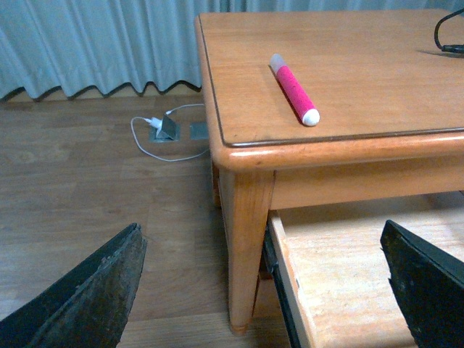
### Say how the jaws should travel, in their own frame, to arrive at the pink marker. (Unit: metres)
right: 0.052 m, up: 0.004 m, forward: 0.209 m

### Estimate how much forward motion is left before the fingertips draw level with the nightstand leg. (Unit: metres)
0.181 m

